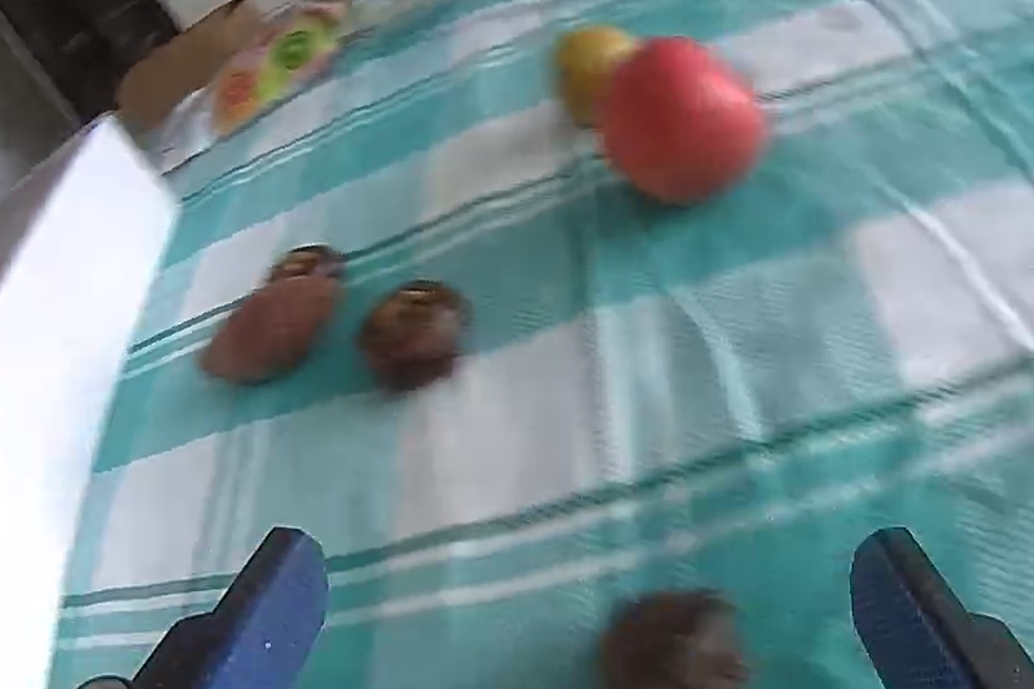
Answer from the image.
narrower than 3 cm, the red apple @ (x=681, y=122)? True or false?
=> false
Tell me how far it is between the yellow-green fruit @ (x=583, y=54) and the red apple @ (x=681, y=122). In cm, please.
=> about 10.2 cm
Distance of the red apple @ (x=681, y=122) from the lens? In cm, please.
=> about 26.9 cm
